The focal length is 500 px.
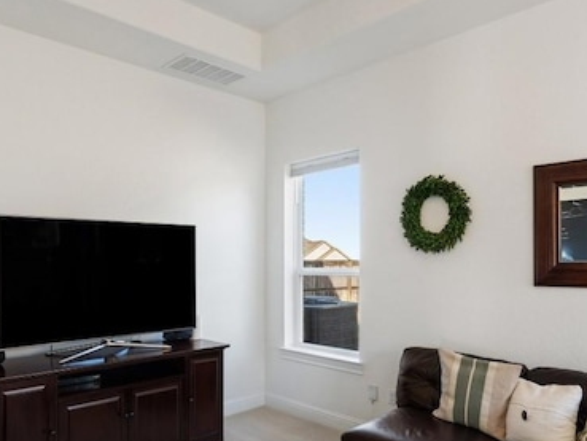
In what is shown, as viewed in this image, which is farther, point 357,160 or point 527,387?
point 357,160

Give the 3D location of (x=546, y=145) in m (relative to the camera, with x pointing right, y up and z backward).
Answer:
(1.46, 0.42, -3.03)

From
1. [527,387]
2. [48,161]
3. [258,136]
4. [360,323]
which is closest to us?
[527,387]

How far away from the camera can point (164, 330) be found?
3433 mm

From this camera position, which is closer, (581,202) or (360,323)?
(581,202)

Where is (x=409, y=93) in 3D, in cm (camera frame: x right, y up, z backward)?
(81, 89, -367)

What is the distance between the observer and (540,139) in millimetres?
3061

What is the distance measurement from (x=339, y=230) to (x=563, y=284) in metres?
1.77

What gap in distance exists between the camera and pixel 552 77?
120 inches

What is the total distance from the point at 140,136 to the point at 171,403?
199 cm

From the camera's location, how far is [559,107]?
300 cm

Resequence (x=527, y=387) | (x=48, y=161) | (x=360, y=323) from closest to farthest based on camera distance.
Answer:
1. (x=527, y=387)
2. (x=48, y=161)
3. (x=360, y=323)

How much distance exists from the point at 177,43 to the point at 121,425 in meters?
2.51

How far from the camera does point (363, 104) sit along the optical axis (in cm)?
395

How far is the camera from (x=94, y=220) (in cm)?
318

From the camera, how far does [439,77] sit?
351 centimetres

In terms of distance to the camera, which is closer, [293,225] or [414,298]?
[414,298]

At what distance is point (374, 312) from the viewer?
3.78 m

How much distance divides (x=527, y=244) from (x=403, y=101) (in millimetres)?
1330

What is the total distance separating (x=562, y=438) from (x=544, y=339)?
2.26ft

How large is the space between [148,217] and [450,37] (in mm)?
2476

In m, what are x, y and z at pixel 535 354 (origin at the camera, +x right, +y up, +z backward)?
(1.42, -0.80, -2.98)

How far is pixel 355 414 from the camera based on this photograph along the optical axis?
150 inches
